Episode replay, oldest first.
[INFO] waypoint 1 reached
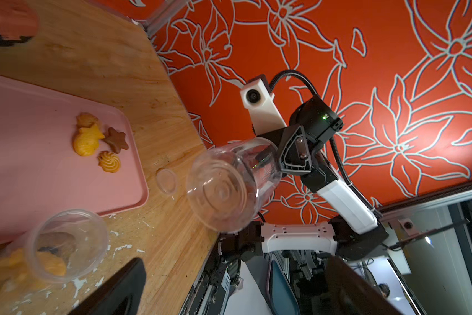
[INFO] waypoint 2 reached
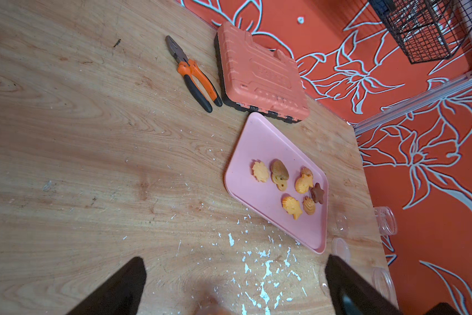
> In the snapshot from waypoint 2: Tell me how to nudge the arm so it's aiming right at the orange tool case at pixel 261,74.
67 mm right / 59 mm up.
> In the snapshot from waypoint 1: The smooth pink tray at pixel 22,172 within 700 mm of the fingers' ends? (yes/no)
Yes.
